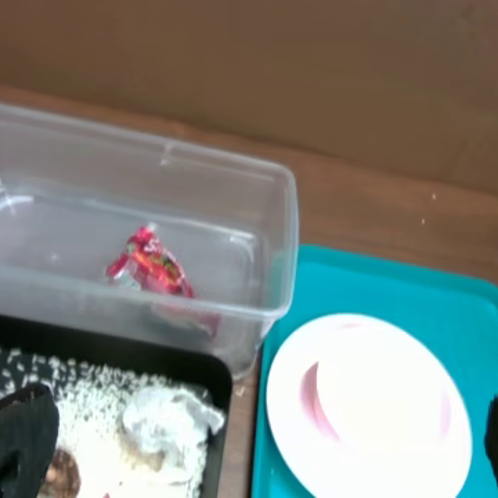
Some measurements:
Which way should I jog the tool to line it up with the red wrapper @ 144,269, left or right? Left.
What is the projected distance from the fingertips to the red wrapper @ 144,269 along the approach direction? 30.6 centimeters.
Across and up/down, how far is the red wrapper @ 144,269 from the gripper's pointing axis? 12.3 centimeters to the left, 13.3 centimeters down.
